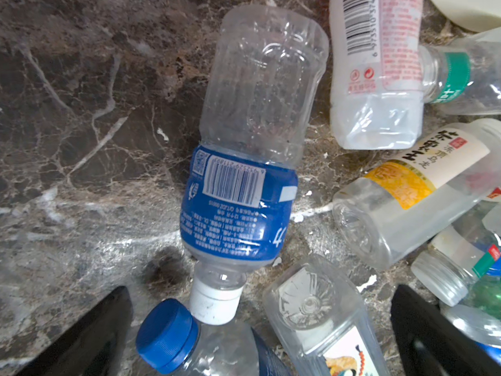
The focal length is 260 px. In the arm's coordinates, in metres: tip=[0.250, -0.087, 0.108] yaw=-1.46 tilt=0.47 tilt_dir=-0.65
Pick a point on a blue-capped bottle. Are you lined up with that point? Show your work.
Blue-capped bottle: pixel (167, 336)
Where the gripper would land: (236, 251)
Error right in the image: about -0.034 m
Error up in the image: about -0.050 m
Image right, in the arm's axes = (cos(yaw), sin(yaw)) = (cos(-1.46), sin(-1.46)) = (0.111, -0.994)
Image up, in the arm's axes = (-sin(yaw), cos(yaw)) = (0.994, 0.111)
Move = error right * image right + error up * image up = -0.034 * (0.111, -0.994) + (-0.050) * (0.994, 0.111) = (-0.053, 0.028) m
Target = tip + move = (0.250, -0.087) + (-0.053, 0.028) = (0.197, -0.059) m
Length of the move = sqrt((-0.053)^2 + 0.028^2) = 0.060 m
Lined up (within 0.02 m)? 0.060 >= 0.02, so no
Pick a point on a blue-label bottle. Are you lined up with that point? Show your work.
Blue-label bottle: pixel (240, 202)
Where the gripper would land: (236, 251)
Error right in the image: about 0.003 m
Error up in the image: about 0.023 m
Image right, in the arm's axes = (cos(yaw), sin(yaw)) = (cos(-1.46), sin(-1.46)) = (0.111, -0.994)
Image up, in the arm's axes = (-sin(yaw), cos(yaw)) = (0.994, 0.111)
Move = error right * image right + error up * image up = 0.003 * (0.111, -0.994) + 0.023 * (0.994, 0.111) = (0.023, 0.000) m
Target = tip + move = (0.250, -0.087) + (0.023, 0.000) = (0.273, -0.087) m
Length of the move = sqrt(0.023^2 + 0.000^2) = 0.023 m
Lined up (within 0.02 m)? 0.023 >= 0.02, so no
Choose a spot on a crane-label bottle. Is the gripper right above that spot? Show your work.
Crane-label bottle: pixel (322, 325)
Where the gripper would land: (236, 251)
Error right in the image: about 0.055 m
Error up in the image: about -0.058 m
Image right, in the arm's axes = (cos(yaw), sin(yaw)) = (cos(-1.46), sin(-1.46)) = (0.111, -0.994)
Image up, in the arm's axes = (-sin(yaw), cos(yaw)) = (0.994, 0.111)
Move = error right * image right + error up * image up = 0.055 * (0.111, -0.994) + (-0.058) * (0.994, 0.111) = (-0.052, -0.061) m
Target = tip + move = (0.250, -0.087) + (-0.052, -0.061) = (0.198, -0.148) m
Length of the move = sqrt((-0.052)^2 + (-0.061)^2) = 0.080 m
Lined up (within 0.02 m)? 0.080 >= 0.02, so no
